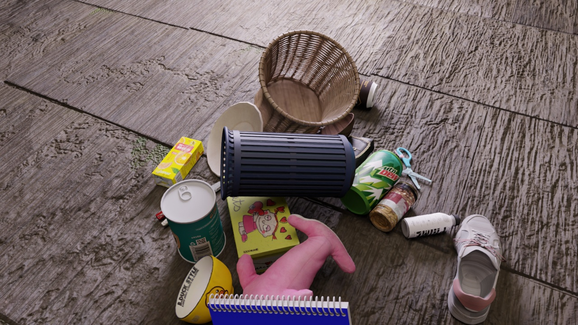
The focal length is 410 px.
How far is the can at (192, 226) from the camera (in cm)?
80.5
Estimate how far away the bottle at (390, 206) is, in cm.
87.5
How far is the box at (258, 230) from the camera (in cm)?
85.5
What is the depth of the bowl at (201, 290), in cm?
73.4
